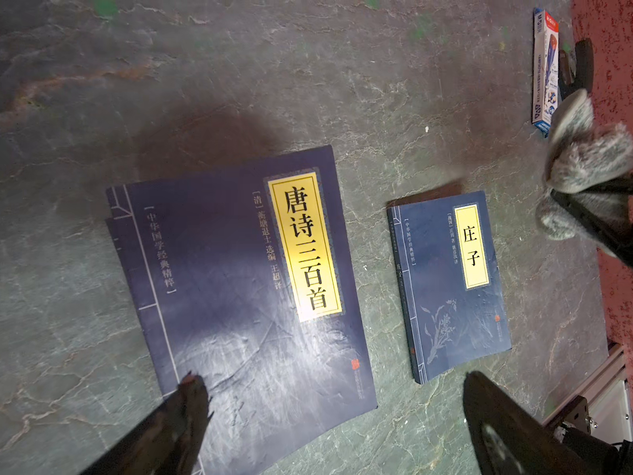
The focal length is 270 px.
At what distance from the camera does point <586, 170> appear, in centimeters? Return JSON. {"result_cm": 19.5}
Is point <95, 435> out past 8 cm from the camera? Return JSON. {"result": true}
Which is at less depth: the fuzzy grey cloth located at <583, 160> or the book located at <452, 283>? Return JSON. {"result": "fuzzy grey cloth"}
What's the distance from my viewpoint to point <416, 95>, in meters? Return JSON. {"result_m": 0.315}
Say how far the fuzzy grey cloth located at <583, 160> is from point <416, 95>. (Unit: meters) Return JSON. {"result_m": 0.183}
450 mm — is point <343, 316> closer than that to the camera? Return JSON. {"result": true}
